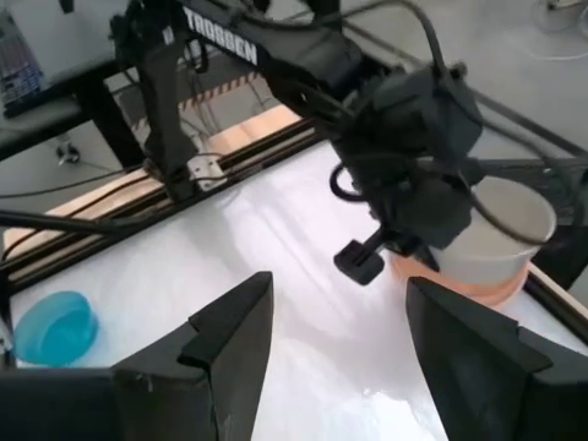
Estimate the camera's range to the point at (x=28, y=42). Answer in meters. About 1.028 meters.
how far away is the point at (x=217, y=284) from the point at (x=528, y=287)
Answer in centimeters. ~50.3 centimeters
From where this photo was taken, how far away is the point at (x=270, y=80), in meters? Maybe 0.382 meters.
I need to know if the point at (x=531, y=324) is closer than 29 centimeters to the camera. Nope
